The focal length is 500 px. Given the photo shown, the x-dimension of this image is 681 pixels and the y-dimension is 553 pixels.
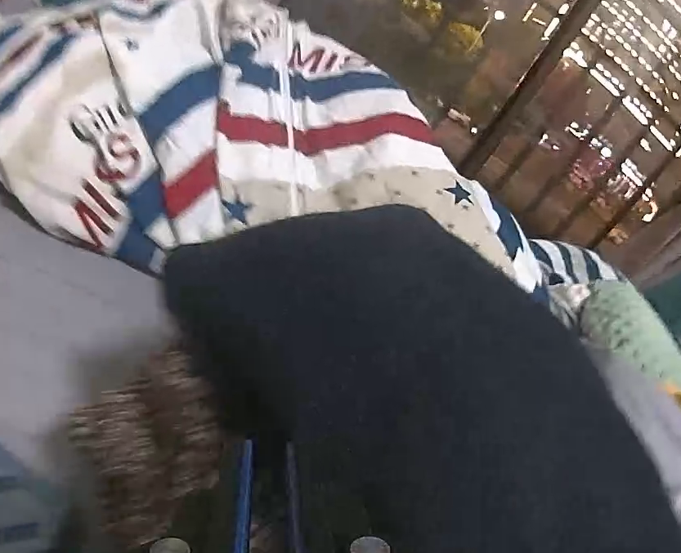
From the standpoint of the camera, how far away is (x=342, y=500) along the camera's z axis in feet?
0.32

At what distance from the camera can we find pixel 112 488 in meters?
0.21

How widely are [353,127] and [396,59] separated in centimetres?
79.1

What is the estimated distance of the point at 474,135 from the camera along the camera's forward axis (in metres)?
1.29

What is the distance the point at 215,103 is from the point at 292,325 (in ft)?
1.27

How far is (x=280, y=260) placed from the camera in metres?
0.20

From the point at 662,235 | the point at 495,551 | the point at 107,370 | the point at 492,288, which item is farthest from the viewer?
the point at 662,235

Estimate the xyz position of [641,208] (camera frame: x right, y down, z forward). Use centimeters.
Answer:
(91.2, -22.0, 131.6)

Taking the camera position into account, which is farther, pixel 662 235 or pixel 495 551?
pixel 662 235

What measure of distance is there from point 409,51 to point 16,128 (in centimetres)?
100.5

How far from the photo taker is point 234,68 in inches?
20.14

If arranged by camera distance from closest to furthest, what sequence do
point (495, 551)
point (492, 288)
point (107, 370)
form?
point (495, 551), point (492, 288), point (107, 370)

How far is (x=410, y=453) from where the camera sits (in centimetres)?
15.8

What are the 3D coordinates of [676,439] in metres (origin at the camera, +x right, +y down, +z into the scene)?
(0.364, 0.158, 0.427)

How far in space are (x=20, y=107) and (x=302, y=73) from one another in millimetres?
332

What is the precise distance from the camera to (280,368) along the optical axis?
0.18 meters

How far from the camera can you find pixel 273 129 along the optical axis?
0.52m

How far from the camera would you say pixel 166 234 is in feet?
1.58

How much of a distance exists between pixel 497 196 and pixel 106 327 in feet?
3.95

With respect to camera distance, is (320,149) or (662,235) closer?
(320,149)

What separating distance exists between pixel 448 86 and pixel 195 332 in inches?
47.05

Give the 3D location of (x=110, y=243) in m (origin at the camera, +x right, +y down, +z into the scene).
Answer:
(-0.234, -0.037, 0.480)
